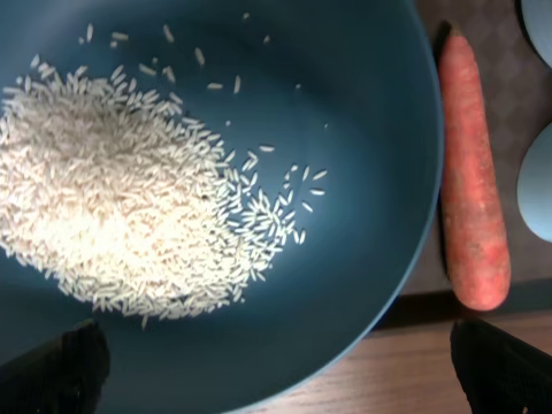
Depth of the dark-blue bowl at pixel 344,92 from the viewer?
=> 15.5 cm.
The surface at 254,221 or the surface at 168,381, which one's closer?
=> The surface at 168,381.
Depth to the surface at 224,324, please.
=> 17.4 cm.
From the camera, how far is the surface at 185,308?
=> 17.6 cm.
